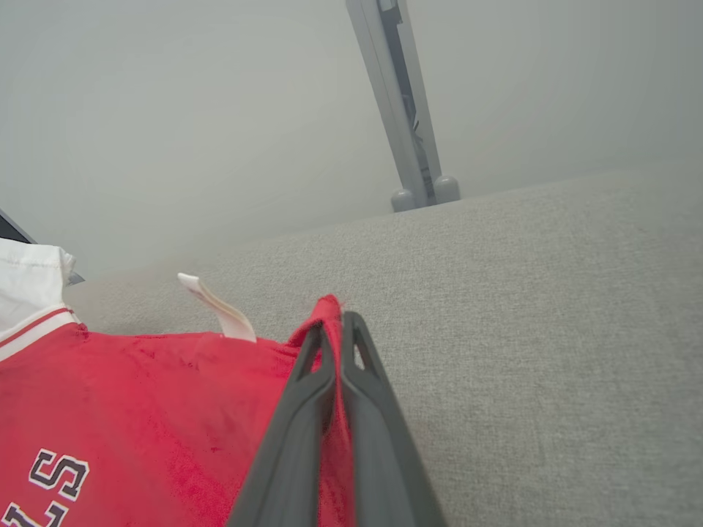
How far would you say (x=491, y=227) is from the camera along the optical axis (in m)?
0.286

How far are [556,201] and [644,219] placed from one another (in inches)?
2.45

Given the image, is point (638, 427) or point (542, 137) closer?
point (638, 427)

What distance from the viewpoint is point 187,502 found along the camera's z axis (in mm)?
152

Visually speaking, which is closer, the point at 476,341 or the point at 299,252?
the point at 476,341

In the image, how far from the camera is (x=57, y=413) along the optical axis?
0.709ft

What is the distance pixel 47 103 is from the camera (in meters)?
0.667

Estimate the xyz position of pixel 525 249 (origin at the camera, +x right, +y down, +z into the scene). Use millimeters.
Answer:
(117, -9, 249)

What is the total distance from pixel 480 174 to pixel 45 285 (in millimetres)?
596

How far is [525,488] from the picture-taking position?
13.9cm

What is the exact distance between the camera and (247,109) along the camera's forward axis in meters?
0.611

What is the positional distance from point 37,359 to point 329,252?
0.242 meters

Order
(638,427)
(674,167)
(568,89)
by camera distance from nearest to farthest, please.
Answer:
1. (638,427)
2. (674,167)
3. (568,89)

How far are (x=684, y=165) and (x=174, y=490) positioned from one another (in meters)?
0.388

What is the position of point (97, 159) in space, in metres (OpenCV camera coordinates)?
(-0.530, -0.217, 0.735)

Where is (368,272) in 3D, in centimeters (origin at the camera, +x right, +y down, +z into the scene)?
(1.3, 0.7, 28.4)

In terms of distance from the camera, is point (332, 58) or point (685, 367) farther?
point (332, 58)

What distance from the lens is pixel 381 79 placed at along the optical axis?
1.806 ft

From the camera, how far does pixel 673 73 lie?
0.475 metres

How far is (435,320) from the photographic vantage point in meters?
0.222

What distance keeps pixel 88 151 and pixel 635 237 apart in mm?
899

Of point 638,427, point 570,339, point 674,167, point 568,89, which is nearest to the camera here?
point 638,427

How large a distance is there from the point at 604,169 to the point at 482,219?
40.1 centimetres
